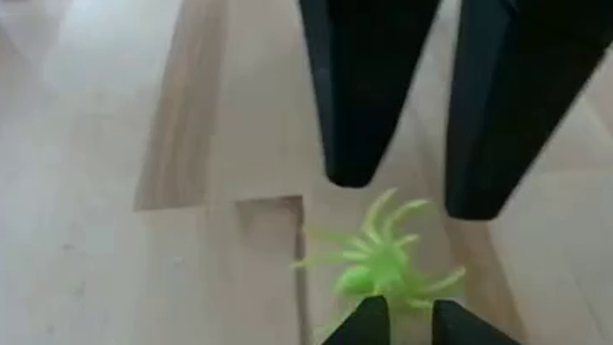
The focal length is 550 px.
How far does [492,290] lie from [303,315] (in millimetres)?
41

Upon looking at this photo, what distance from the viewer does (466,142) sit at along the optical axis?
9.2 cm

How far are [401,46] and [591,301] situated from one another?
0.07 m

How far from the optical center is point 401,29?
0.442 ft

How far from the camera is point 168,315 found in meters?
0.12

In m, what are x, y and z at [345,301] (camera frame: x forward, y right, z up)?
(0.115, 0.008, -0.028)

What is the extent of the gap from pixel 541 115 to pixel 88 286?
0.10m

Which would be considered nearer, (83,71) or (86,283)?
(86,283)

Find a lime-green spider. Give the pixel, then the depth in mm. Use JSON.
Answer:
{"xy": [382, 264], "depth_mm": 120}

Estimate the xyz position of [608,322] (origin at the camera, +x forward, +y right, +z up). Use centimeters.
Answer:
(10.4, 6.2, -3.1)

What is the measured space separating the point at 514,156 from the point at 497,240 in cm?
3.6

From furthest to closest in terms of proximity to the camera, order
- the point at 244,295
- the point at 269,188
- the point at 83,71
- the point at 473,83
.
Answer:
1. the point at 83,71
2. the point at 269,188
3. the point at 244,295
4. the point at 473,83

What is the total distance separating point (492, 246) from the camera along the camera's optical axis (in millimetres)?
123

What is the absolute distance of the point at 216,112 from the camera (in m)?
0.17

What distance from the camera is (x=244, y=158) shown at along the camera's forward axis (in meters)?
0.15

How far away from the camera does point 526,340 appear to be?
0.339ft

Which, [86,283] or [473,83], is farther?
[86,283]

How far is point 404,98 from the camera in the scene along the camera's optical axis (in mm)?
135
